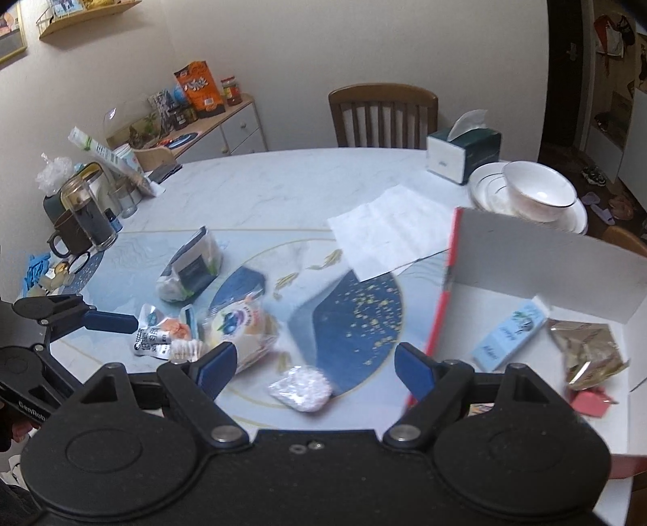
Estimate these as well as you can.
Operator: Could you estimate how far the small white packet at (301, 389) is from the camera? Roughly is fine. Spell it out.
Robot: Twenty-six centimetres
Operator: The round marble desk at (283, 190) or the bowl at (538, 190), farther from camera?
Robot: The round marble desk
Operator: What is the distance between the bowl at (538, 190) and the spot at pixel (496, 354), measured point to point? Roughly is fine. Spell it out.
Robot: Twenty-seven centimetres
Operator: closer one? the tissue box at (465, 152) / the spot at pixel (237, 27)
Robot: The tissue box at (465, 152)
